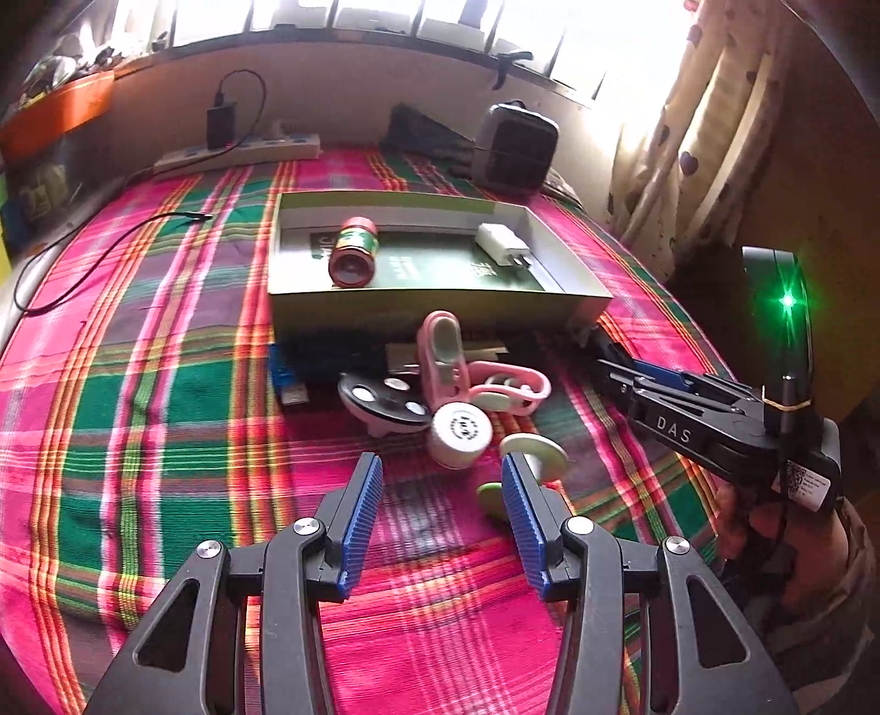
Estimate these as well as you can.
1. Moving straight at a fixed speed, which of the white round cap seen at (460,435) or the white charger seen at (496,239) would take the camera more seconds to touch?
The white charger
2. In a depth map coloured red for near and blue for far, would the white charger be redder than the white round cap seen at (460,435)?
No
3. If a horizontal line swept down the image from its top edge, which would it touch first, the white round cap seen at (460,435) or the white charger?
The white charger
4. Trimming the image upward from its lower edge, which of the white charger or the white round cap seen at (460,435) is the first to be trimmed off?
The white round cap
